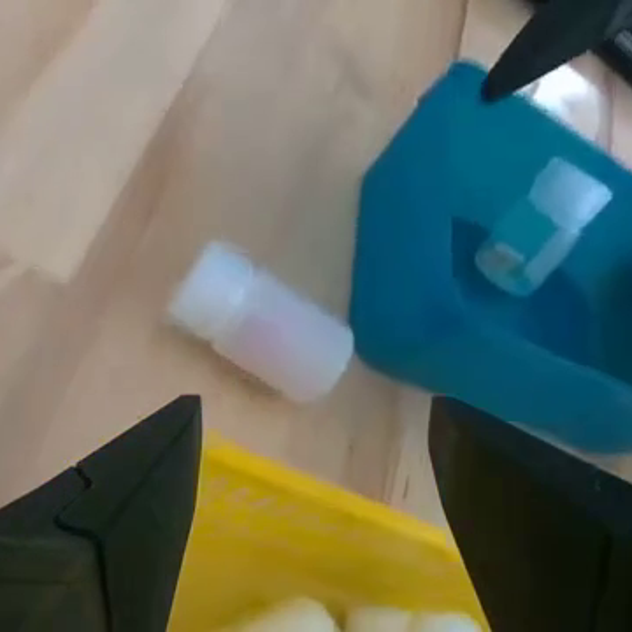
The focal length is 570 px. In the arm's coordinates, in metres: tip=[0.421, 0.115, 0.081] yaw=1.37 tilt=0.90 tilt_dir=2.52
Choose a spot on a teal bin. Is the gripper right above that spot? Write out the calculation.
Teal bin: pixel (543, 316)
Spot straight below the gripper: (253, 449)
Offset right in the image ≈ 0.202 m
Offset up in the image ≈ 0.104 m
Image right, in the arm's axes = (cos(yaw), sin(yaw)) = (cos(1.37), sin(1.37)) = (0.199, 0.980)
Image up, in the arm's axes = (-sin(yaw), cos(yaw)) = (-0.980, 0.199)
Move = offset right × image right + offset up × image up = 0.202 × (0.199, 0.980) + 0.104 × (-0.980, 0.199) = (-0.062, 0.219) m
Target = tip + move = (0.421, 0.115) + (-0.062, 0.219) = (0.359, 0.334) m
Length of the move = √((-0.062)² + 0.219²) = 0.228 m
Lined up (within 0.02 m)? 0.228 ≥ 0.02, so no
